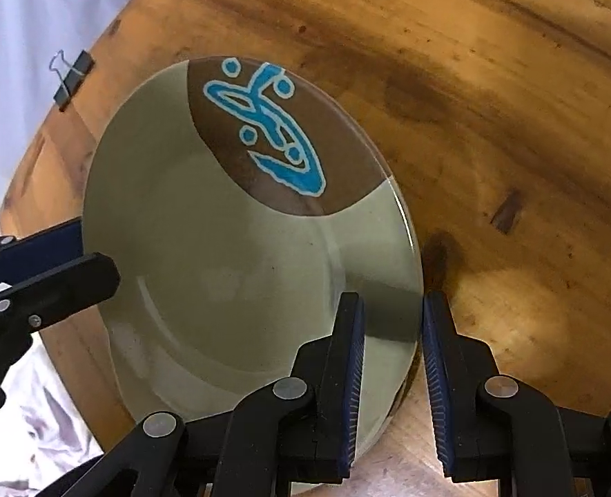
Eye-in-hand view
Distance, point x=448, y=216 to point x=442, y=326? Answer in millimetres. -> The segment joining point x=448, y=216 and point x=442, y=326 has a length of 77mm.
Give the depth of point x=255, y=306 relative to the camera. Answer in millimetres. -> The camera sees point x=255, y=306 at a depth of 153mm.
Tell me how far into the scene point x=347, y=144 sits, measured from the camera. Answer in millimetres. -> The range from the camera to point x=347, y=144 is 116mm.
